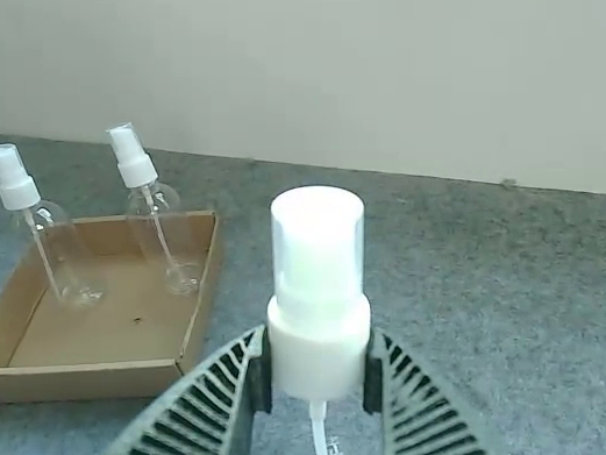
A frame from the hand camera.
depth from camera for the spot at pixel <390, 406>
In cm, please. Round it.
about 10 centimetres
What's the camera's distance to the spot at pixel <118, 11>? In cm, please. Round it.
about 50 centimetres
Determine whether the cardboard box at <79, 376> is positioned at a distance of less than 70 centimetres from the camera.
yes
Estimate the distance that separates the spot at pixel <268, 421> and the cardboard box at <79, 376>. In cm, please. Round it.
about 13 centimetres
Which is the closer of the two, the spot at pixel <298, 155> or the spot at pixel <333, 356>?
the spot at pixel <333, 356>
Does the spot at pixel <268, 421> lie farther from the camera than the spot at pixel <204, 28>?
no
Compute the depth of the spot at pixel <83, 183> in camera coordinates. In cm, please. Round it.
about 57 centimetres
